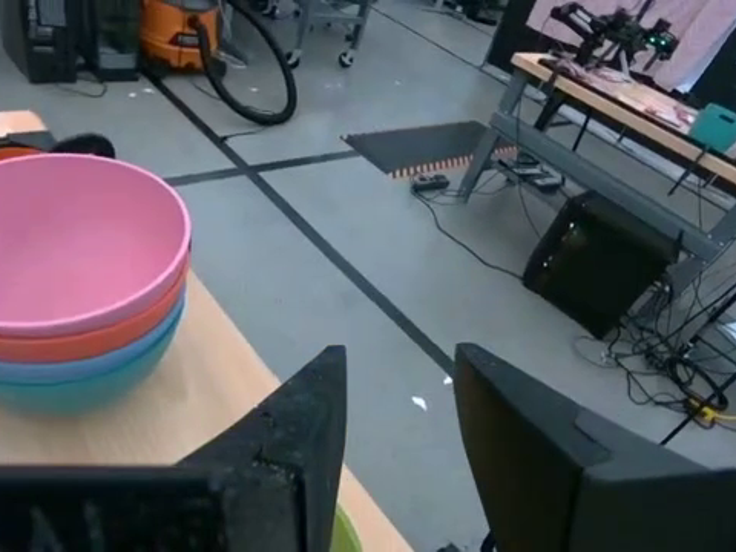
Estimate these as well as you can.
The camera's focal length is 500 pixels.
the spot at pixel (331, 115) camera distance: 10.4ft
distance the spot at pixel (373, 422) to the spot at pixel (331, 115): 7.3ft
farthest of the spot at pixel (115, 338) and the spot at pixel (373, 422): the spot at pixel (373, 422)
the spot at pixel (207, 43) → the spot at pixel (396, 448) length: 8.1ft
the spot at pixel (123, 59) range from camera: 8.7ft
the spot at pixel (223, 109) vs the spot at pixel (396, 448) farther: the spot at pixel (223, 109)
